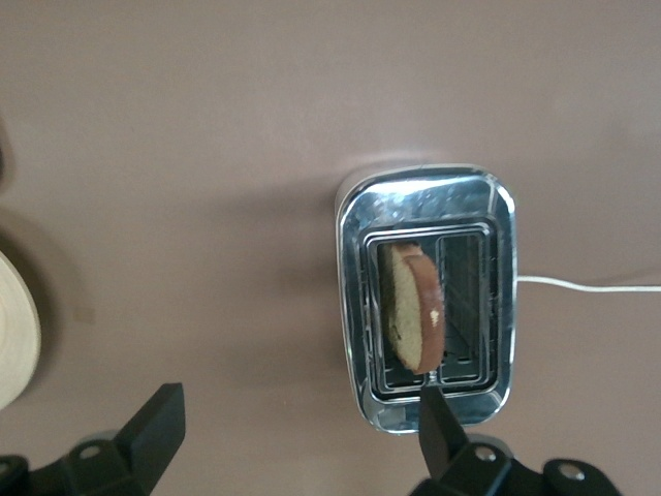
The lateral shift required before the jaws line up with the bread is 0.074 m right.
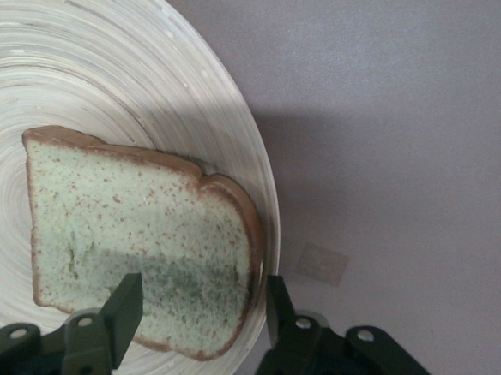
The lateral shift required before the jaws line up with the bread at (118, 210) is 0.046 m left.
